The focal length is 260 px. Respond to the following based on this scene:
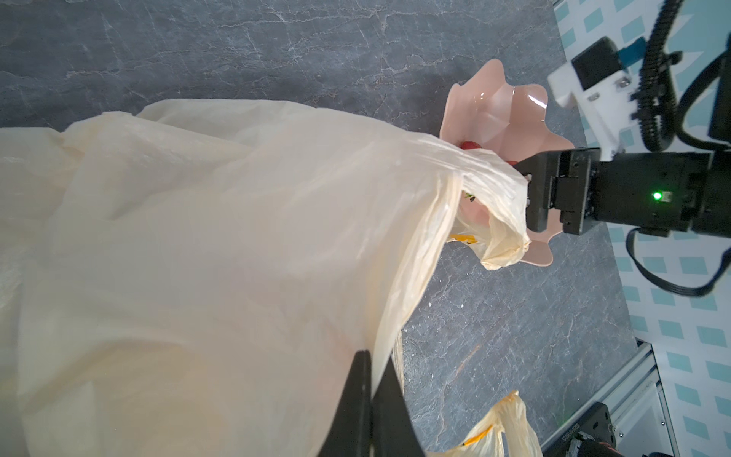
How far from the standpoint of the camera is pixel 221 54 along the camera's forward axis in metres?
0.260

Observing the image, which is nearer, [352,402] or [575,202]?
[352,402]

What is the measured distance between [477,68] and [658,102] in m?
0.272

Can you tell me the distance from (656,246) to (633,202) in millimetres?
476

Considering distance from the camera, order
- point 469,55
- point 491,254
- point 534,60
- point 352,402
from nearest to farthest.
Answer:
point 352,402
point 491,254
point 469,55
point 534,60

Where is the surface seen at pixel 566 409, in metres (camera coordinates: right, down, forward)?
(0.317, 0.278, 0.406)

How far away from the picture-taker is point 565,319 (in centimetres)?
43.3

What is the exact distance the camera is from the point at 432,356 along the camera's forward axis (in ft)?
1.041

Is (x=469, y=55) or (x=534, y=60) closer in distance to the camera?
(x=469, y=55)

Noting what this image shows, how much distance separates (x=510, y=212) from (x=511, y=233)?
2.3cm

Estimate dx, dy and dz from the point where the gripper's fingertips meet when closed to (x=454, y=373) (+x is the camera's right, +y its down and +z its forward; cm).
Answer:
(11.2, 13.0, 23.2)

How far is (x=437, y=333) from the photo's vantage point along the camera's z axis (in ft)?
1.067

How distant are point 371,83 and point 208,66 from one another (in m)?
0.183

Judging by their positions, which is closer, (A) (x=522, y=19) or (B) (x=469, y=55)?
(B) (x=469, y=55)

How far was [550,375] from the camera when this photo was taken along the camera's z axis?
400mm

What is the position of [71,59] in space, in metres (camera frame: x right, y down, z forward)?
(-0.246, -0.127, 0.211)

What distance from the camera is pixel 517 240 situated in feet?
0.565

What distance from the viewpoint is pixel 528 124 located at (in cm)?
39.0

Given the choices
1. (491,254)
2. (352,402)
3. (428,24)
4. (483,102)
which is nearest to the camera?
(352,402)

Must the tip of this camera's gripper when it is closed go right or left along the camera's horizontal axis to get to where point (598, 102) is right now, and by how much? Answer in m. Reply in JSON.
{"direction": "right", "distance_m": 0.199}

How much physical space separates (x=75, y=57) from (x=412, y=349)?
16.33 inches

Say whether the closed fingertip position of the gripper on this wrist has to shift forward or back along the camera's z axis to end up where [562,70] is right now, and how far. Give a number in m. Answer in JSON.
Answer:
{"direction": "forward", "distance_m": 0.133}

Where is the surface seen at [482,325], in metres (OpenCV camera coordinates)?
(0.162, 0.134, 0.357)

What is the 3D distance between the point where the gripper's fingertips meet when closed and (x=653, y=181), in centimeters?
25.5

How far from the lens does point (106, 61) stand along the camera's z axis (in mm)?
220

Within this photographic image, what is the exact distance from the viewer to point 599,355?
1.514 ft

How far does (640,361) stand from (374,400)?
73.5 cm
